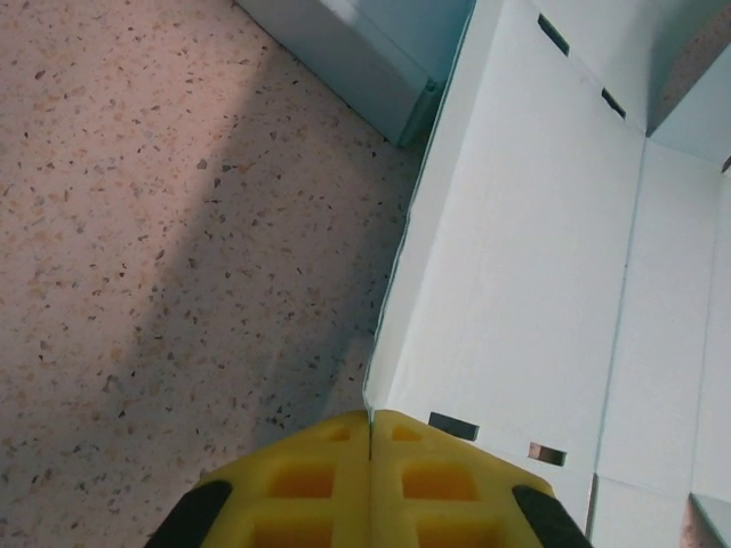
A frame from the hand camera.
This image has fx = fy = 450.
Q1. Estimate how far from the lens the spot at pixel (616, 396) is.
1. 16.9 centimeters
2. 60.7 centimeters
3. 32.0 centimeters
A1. 1. 16.9 centimeters

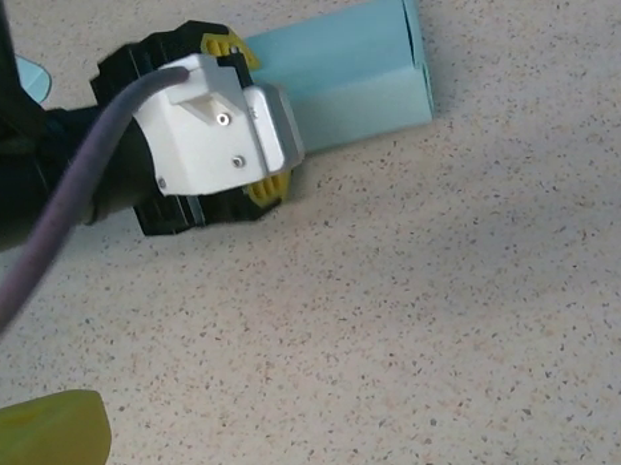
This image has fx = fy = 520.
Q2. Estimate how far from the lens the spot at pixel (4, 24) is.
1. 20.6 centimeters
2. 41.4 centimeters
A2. 1. 20.6 centimeters

